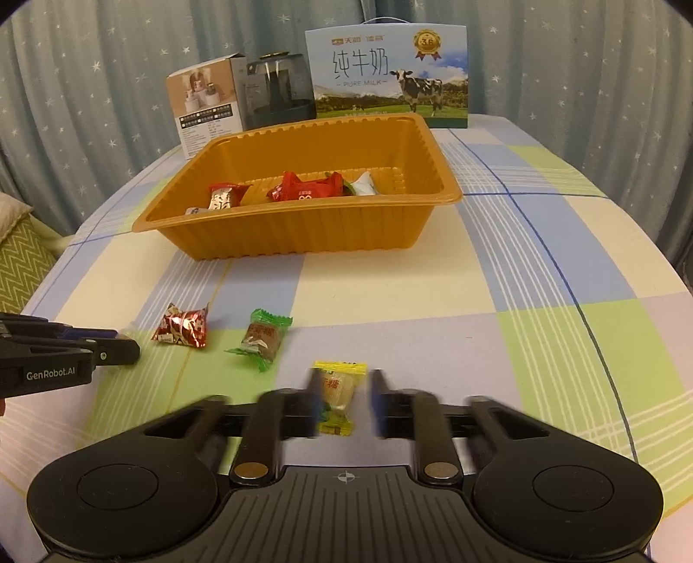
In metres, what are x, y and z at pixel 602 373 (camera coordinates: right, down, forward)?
(0.169, 0.049, 0.160)

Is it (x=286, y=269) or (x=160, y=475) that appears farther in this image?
(x=286, y=269)

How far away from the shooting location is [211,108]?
48.3 centimetres

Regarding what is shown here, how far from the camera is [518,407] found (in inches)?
6.26

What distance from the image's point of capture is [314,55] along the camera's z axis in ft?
1.401

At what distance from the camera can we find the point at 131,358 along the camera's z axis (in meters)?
0.197

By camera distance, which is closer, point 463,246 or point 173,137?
point 463,246

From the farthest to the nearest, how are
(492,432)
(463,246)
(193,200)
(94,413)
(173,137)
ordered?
(173,137) > (193,200) > (463,246) > (94,413) > (492,432)

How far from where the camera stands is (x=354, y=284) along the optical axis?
24.6cm

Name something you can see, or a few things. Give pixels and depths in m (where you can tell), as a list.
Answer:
- milk carton (386, 79): 0.456 m
- dark jug (280, 94): 0.468 m
- yellow candy (336, 397)
- small box (204, 111): 0.486 m

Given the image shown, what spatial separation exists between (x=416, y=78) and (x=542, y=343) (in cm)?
48.5

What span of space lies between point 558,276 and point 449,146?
299 millimetres

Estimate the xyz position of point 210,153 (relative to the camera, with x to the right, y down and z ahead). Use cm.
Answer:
(-16.9, -18.0, 34.8)

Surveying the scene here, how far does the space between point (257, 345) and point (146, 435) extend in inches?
5.18

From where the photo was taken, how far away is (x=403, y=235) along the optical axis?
25.2 centimetres

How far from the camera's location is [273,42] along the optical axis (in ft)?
1.968

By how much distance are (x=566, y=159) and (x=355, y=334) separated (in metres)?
0.888

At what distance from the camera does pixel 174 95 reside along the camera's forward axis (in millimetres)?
453
